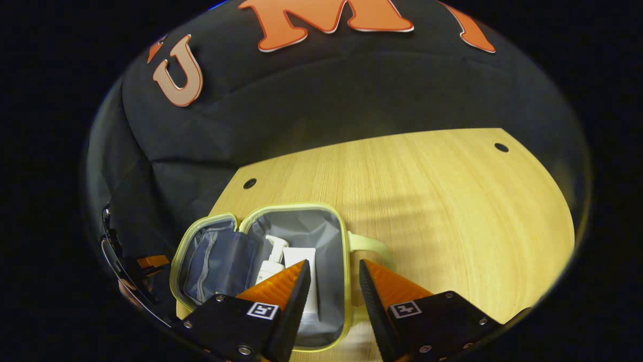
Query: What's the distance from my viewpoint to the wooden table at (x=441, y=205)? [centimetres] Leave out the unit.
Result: 28.0
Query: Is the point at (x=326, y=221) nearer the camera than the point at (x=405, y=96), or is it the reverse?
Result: point at (x=326, y=221)
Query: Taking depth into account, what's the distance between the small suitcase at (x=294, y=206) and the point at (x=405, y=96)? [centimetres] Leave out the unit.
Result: 39.4
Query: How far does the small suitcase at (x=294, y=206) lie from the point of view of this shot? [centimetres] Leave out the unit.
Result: 30.7
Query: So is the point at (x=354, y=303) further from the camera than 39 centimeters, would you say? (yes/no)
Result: No
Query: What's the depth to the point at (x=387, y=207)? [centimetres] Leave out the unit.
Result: 32.2
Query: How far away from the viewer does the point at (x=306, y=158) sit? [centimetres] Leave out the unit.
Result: 53.3
